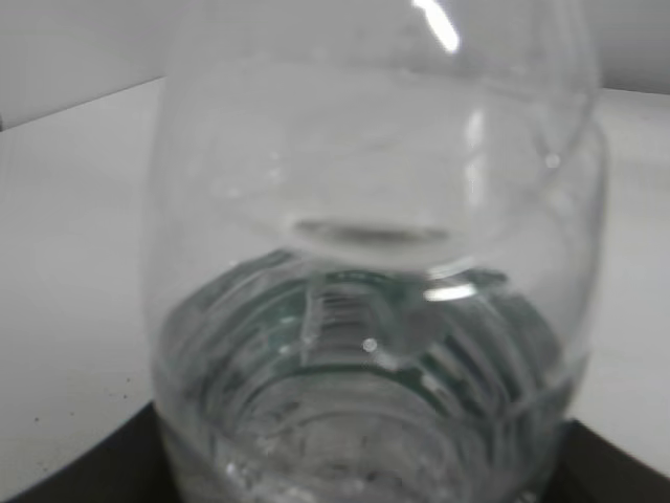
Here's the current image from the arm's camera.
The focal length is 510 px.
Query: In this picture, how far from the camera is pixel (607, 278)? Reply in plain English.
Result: Maybe 22.8 cm.
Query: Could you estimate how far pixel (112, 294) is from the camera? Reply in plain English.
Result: About 21.8 cm.
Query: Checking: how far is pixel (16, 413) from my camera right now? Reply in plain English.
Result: Approximately 16.5 cm.
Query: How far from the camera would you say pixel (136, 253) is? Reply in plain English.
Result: Somewhere near 24.7 cm.
